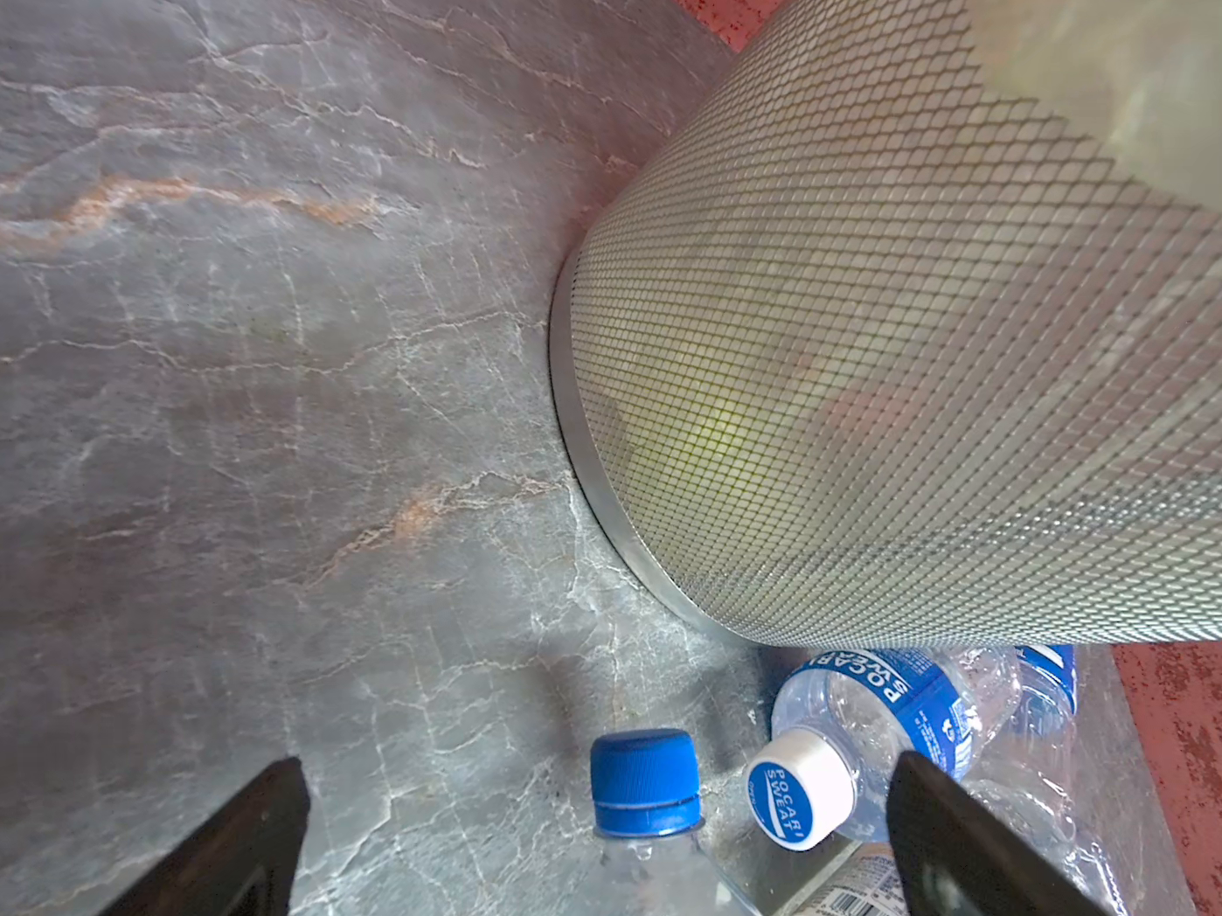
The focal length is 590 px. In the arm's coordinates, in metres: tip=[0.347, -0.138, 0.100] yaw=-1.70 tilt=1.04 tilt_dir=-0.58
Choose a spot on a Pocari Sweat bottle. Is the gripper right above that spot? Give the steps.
Pocari Sweat bottle: at (868, 705)
Spot straight below the gripper: (388, 773)
Error right in the image ~ 0.157 m
Error up in the image ~ 0.016 m
Image right, in the arm's axes = (cos(yaw), sin(yaw)) = (cos(-1.70), sin(-1.70)) = (-0.129, -0.992)
Image up, in the arm's axes = (-sin(yaw), cos(yaw)) = (0.992, -0.129)
Move = error right * image right + error up * image up = 0.157 * (-0.129, -0.992) + 0.016 * (0.992, -0.129) = (-0.004, -0.158) m
Target = tip + move = (0.347, -0.138) + (-0.004, -0.158) = (0.343, -0.296) m
Distance to move = sqrt((-0.004)**2 + (-0.158)**2) = 0.158 m
Lined up (within 0.02 m)? 0.158 >= 0.02, so no
